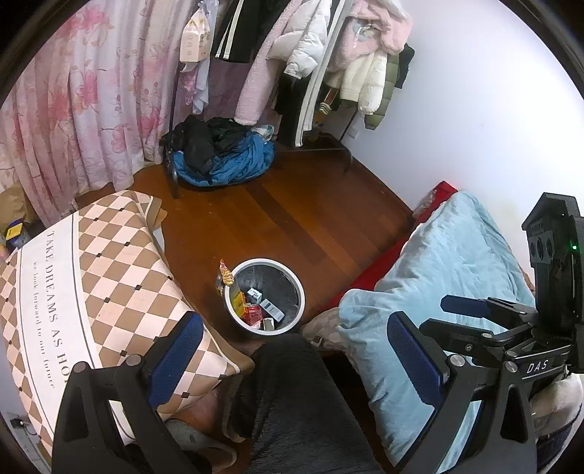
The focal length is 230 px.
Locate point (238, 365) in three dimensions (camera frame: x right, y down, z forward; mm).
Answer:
(-112, 238, 399)

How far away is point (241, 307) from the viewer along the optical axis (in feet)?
2.435

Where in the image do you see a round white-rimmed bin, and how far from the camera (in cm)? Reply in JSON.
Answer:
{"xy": [286, 272], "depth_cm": 73.6}

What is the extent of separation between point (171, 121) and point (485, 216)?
192.1cm

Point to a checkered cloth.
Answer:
(91, 284)

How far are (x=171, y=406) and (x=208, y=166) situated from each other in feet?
3.365

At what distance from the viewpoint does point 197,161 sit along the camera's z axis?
979mm

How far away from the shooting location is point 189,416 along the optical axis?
1.856 feet

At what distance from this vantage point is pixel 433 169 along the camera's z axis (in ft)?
4.704

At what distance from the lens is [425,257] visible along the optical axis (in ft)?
1.724

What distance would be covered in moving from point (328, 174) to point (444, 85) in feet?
3.975

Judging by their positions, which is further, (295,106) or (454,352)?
(295,106)

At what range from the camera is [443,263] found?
514mm

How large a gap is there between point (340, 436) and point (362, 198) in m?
1.612

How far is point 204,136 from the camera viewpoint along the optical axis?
3.222 ft

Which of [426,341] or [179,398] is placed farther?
[179,398]

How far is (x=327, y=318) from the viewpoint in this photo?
23.45 inches

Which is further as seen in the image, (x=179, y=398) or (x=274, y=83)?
(x=274, y=83)

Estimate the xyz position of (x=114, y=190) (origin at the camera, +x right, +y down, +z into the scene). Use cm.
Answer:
(-103.0, -33.0, 95.4)

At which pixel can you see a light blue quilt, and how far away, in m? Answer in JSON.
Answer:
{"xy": [445, 277], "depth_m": 0.486}
